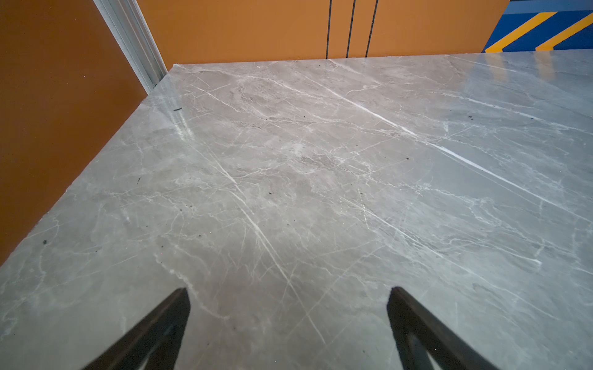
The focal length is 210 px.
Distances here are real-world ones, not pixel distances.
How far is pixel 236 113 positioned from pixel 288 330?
0.844 feet

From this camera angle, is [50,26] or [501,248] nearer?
[501,248]

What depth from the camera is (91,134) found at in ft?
0.95

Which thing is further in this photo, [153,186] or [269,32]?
[269,32]

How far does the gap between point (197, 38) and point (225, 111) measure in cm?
18.4

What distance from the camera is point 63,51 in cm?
26.6

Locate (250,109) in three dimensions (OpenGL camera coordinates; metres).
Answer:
(-0.056, 0.097, -0.302)

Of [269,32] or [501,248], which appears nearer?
[501,248]

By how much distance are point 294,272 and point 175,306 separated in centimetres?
9.3

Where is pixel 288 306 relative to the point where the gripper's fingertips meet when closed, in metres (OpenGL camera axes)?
(0.000, -0.031, -0.052)

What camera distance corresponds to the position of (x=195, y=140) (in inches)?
10.43

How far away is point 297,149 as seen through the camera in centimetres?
24.5

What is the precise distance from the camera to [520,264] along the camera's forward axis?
6.07 inches

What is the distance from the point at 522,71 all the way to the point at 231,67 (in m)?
0.48

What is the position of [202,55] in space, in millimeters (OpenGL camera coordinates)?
(-167, 228, -401)

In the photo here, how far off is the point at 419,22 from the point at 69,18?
0.52m

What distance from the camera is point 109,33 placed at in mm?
333

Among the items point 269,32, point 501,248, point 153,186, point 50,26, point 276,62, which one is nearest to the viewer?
point 501,248

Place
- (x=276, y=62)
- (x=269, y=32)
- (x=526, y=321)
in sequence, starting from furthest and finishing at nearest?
(x=276, y=62)
(x=269, y=32)
(x=526, y=321)

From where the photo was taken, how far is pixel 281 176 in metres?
0.22

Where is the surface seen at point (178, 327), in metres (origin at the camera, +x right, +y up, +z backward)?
(-0.046, -0.057, -0.087)

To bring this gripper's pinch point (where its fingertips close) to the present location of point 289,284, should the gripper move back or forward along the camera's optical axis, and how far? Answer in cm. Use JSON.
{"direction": "forward", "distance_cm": 6.1}

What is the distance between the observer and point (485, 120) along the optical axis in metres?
0.26

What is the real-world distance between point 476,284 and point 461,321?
30 millimetres

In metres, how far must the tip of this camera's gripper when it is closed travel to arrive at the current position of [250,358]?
0.07

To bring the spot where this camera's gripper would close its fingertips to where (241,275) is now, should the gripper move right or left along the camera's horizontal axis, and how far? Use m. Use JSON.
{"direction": "left", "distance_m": 0.037}

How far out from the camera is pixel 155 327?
0.07 meters
